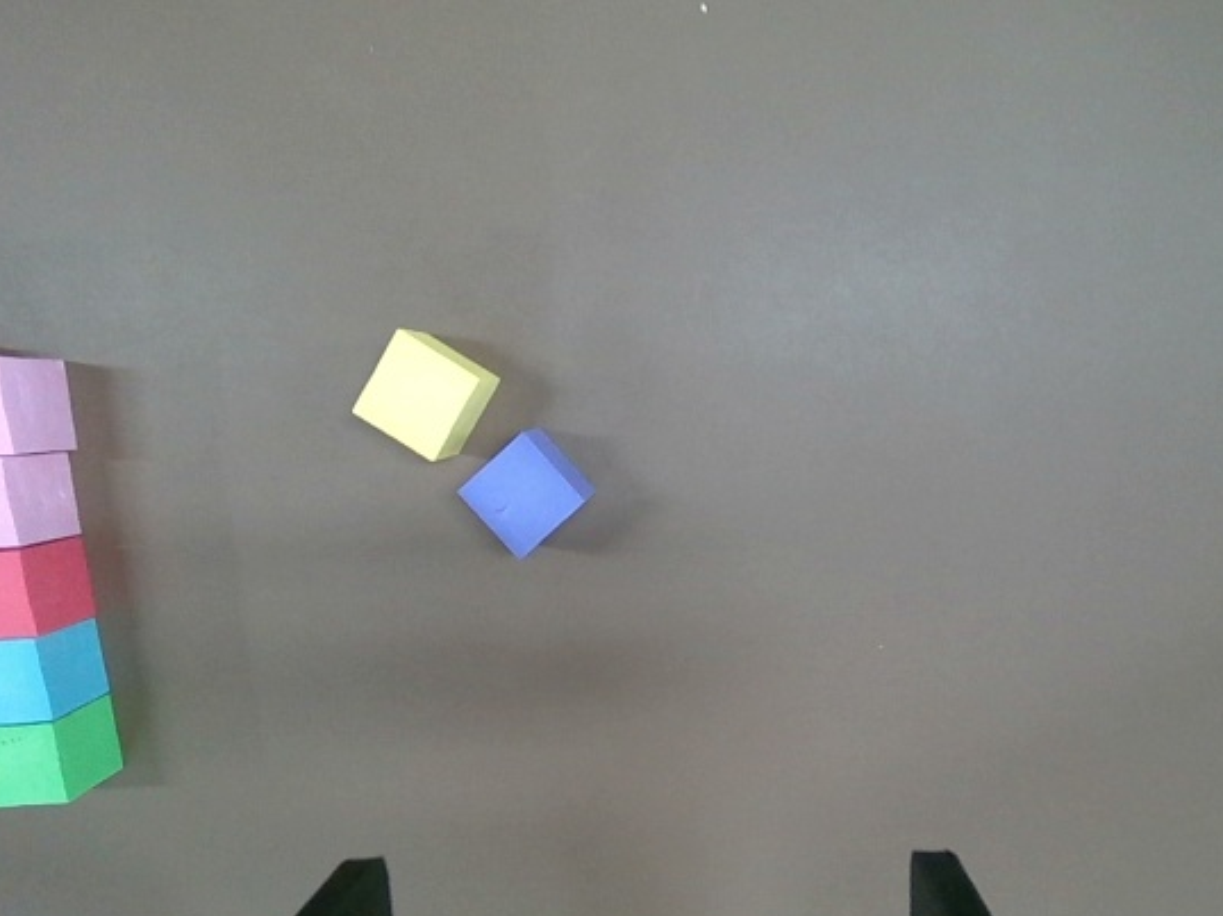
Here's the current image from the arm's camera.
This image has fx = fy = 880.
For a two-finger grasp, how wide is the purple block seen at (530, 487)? The purple block seen at (530, 487): about 6.7 cm.
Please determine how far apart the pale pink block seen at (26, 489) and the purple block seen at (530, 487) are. ~34.3 cm
